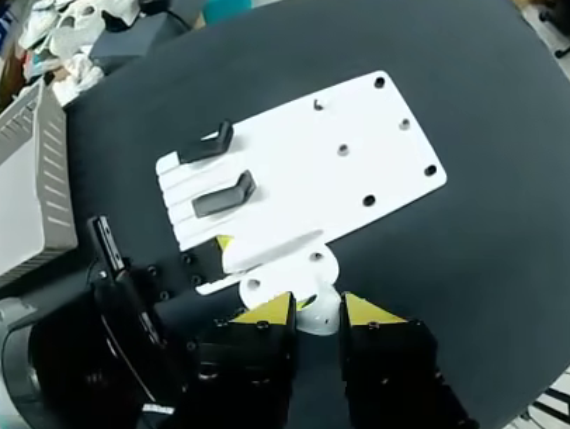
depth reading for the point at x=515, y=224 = 28.9 cm
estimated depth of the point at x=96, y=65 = 57.1 cm
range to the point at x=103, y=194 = 32.9 cm
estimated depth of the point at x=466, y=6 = 34.2 cm
